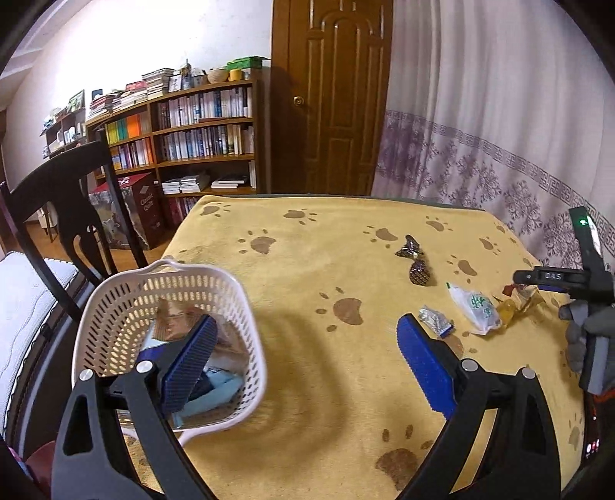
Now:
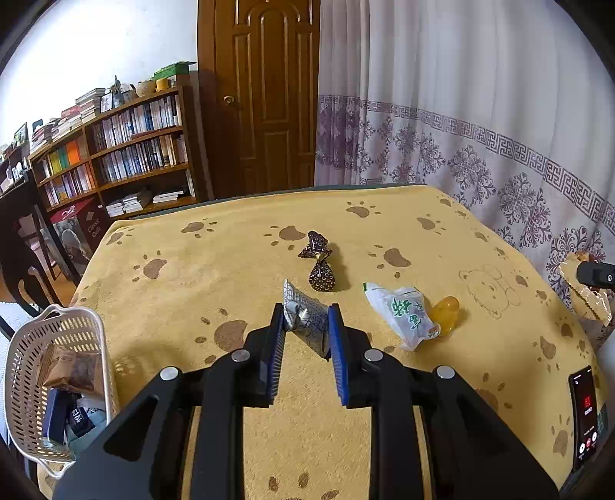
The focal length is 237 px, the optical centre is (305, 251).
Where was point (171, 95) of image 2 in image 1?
[243, 86]
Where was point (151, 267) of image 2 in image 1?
[259, 242]
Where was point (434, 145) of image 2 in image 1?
[493, 175]
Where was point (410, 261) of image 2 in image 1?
[476, 272]
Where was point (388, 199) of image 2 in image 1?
[456, 218]
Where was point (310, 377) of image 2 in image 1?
hidden
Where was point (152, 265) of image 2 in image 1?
[260, 241]
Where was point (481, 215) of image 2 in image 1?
[527, 245]
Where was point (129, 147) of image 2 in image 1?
[194, 129]
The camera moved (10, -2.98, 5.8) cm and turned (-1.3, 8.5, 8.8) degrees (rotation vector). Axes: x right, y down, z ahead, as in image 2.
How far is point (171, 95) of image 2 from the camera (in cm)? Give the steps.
Same point in image 1: (243, 86)
Lens distortion: too large to triangulate
Depth ~ 103.6 cm
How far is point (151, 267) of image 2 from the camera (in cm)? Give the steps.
Same point in image 1: (259, 242)
Lens distortion: too large to triangulate
Depth ~ 29.7 cm
